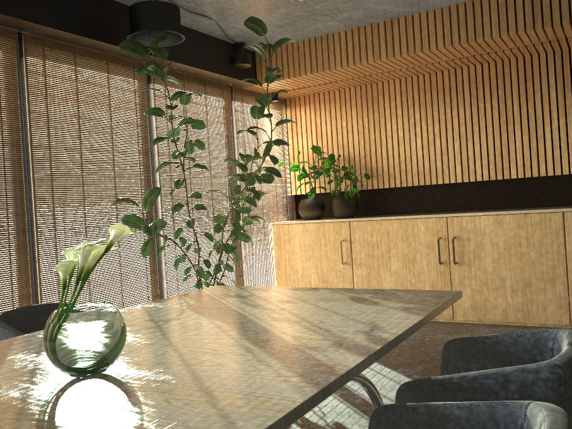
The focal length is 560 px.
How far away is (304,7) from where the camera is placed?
5.67 metres

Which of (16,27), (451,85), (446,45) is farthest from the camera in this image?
(451,85)

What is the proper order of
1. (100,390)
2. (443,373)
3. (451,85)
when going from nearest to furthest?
(100,390) → (443,373) → (451,85)

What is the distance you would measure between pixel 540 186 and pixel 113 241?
19.6 ft

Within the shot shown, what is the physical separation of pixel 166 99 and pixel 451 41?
10.3 ft

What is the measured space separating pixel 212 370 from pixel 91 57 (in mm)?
4068

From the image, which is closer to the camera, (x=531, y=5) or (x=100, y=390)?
(x=100, y=390)

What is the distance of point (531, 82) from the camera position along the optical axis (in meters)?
6.57

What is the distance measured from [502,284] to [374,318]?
13.5 ft

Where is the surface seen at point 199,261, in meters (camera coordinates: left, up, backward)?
(0.90, -0.49, -5.86)

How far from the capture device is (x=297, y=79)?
7.01 metres

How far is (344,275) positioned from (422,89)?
261 centimetres

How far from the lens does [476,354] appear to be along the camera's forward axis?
8.26 ft

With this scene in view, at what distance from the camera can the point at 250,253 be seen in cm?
728

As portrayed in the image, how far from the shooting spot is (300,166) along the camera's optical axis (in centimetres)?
818

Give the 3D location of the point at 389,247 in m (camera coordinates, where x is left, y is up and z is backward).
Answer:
(-1.28, -0.41, -6.92)

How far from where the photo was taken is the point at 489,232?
20.7ft

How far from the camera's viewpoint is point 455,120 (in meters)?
7.03

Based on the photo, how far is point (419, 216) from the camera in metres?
6.69

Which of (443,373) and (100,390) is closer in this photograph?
(100,390)

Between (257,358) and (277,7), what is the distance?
14.4 ft

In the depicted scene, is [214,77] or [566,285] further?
[214,77]

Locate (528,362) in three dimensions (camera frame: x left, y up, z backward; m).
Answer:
(-1.03, -0.63, -2.39)
